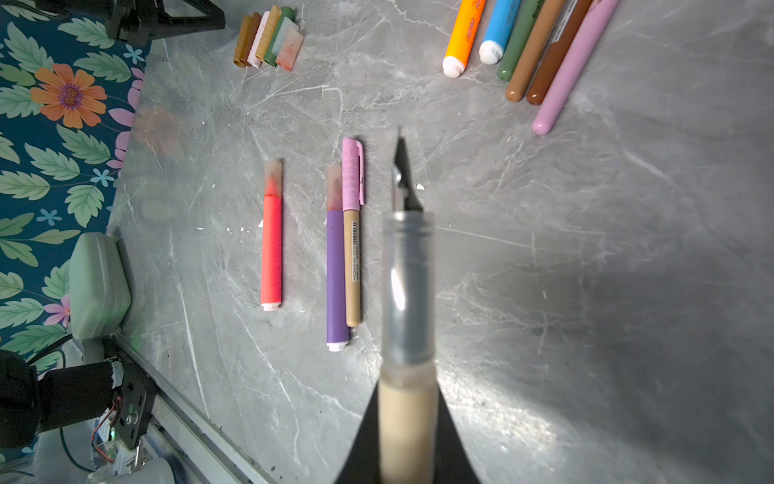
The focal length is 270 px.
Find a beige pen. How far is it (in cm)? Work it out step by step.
Location: (353, 197)
Edges: (352, 138), (354, 326)
Span in the image = sqrt((354 - 352)^2 + (326 - 138)^2) = 188 px
Physical span ≈ 13.6 cm
Distance = focal length * physical span / span in the image = 270 * 13.6 / 188 = 19.5 cm
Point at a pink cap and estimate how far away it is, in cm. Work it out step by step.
Location: (353, 174)
Edges: (352, 138), (353, 209)
Span in the image = sqrt((353 - 352)^2 + (209 - 138)^2) = 71 px
Physical span ≈ 5.4 cm
Distance = focal length * physical span / span in the image = 270 * 5.4 / 71 = 20.5 cm
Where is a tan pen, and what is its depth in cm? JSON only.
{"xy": [541, 31], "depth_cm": 15.6}
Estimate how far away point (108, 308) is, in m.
0.382
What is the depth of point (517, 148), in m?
0.163
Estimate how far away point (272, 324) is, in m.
0.247
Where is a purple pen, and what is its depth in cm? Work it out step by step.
Location: (337, 306)
Edges: (337, 165), (338, 351)
Span in the image = sqrt((338 - 337)^2 + (351 - 165)^2) = 186 px
Physical span ≈ 13.3 cm
Distance = focal length * physical span / span in the image = 270 * 13.3 / 186 = 19.3 cm
